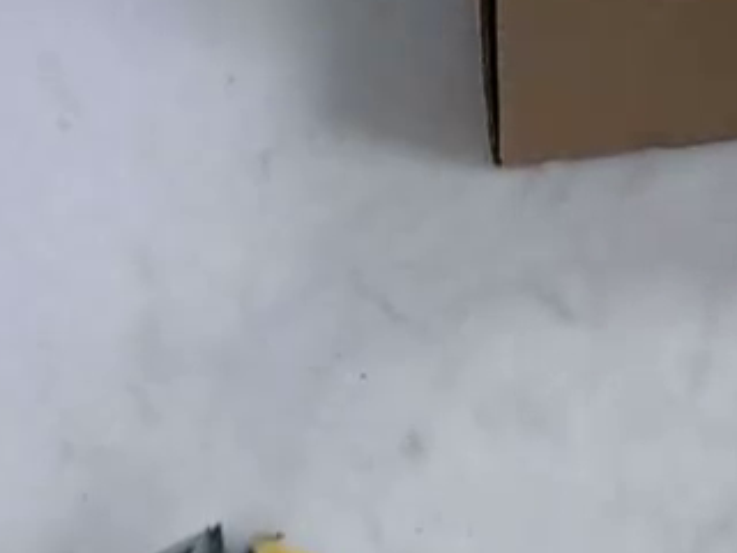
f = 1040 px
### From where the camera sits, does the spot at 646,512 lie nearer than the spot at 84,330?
yes

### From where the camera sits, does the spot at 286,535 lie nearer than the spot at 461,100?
yes

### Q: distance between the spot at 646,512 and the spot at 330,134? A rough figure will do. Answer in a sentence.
The distance is about 10 cm.

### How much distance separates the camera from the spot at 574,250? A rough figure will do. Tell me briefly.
Close to 20 cm.

